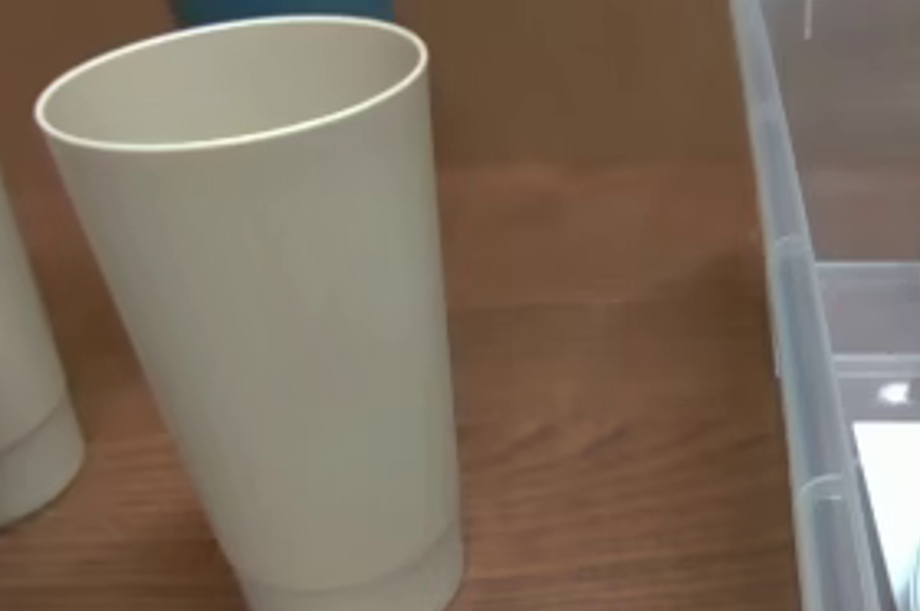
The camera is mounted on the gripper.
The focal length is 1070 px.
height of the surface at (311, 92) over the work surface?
0.149 m.

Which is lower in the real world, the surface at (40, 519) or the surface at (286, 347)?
The surface at (40, 519).

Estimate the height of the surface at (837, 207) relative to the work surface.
0.036 m.

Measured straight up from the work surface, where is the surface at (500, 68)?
0.054 m.

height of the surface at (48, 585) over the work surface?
0.000 m.

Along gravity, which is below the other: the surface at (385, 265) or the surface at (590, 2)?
The surface at (590, 2).

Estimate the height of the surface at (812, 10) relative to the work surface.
0.120 m.

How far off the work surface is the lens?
0.243 m.

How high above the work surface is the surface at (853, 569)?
0.123 m.

